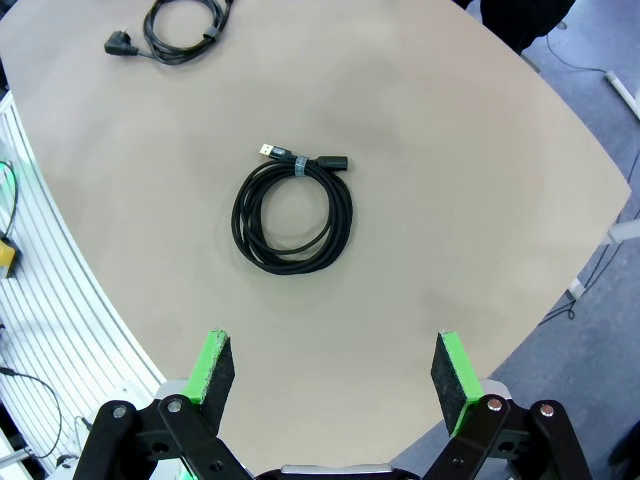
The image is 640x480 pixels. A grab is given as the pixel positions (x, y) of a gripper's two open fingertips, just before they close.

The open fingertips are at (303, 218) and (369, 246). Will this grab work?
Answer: Yes

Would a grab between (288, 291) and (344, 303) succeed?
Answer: No

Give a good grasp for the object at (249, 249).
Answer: [[316, 217], [360, 226]]

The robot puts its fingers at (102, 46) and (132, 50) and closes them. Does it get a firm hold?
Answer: No

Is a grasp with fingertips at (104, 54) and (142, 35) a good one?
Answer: Yes

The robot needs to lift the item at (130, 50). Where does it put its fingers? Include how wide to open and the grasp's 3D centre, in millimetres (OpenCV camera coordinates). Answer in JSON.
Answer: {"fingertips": [[122, 63], [137, 33]], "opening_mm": 55, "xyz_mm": [-281, -293, 421]}

